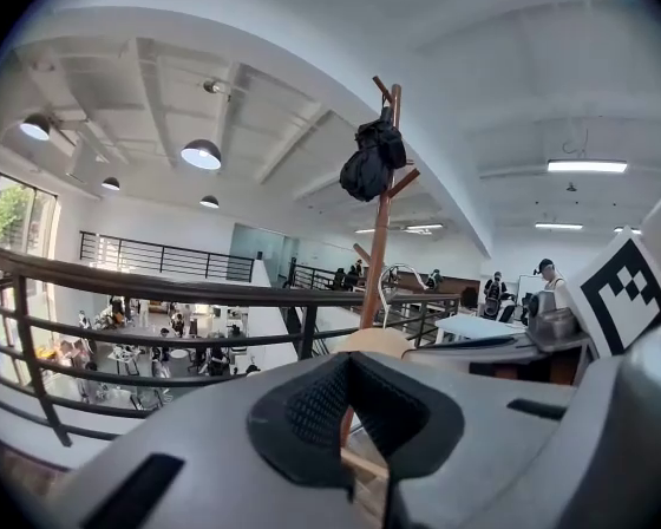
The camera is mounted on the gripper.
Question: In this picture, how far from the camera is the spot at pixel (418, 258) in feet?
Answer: 19.4

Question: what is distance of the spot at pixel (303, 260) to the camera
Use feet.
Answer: 22.0

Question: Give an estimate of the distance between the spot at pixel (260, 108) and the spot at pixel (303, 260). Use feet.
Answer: 16.3

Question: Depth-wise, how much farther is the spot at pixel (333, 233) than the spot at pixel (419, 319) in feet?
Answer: 17.6

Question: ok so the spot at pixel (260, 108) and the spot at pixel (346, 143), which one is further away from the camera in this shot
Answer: spot at pixel (346, 143)

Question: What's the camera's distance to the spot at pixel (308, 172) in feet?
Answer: 15.5

